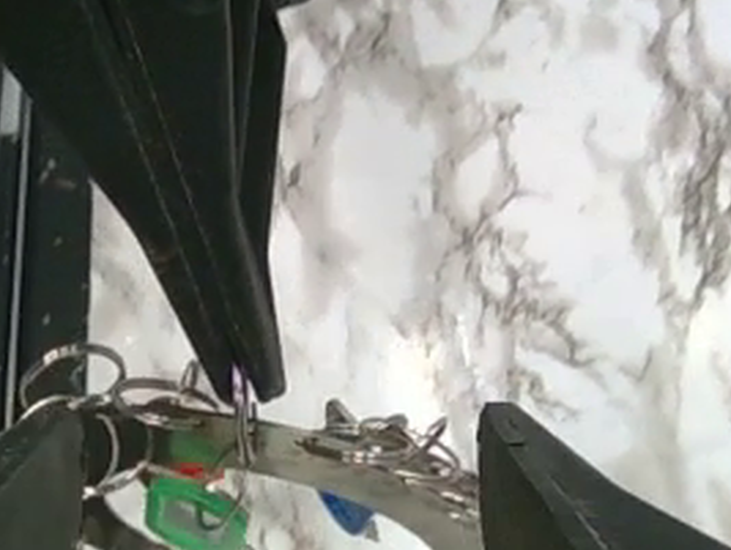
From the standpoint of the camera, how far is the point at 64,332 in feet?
1.627

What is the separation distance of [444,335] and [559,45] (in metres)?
0.188

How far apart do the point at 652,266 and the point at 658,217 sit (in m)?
0.029

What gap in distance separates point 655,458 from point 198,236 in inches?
13.34

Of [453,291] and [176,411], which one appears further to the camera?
[453,291]

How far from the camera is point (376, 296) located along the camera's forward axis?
1.668 ft

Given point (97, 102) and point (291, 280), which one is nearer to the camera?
point (97, 102)

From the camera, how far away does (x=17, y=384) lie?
0.483 metres

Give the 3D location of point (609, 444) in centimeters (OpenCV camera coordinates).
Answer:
(10.6, 7.4, 47.5)

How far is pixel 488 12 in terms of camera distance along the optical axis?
23.48 inches

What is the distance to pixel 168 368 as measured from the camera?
19.18 inches

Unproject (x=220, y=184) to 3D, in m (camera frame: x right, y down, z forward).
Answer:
(-0.024, -0.015, 0.179)

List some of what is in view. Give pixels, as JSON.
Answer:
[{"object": "green key", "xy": [190, 515]}]

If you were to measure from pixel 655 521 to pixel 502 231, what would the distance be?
0.432 meters

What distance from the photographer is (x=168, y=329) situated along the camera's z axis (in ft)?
1.630

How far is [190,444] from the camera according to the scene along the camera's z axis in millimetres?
194

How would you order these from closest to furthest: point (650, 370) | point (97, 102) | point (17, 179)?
point (97, 102) < point (650, 370) < point (17, 179)

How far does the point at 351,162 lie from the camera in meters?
0.546
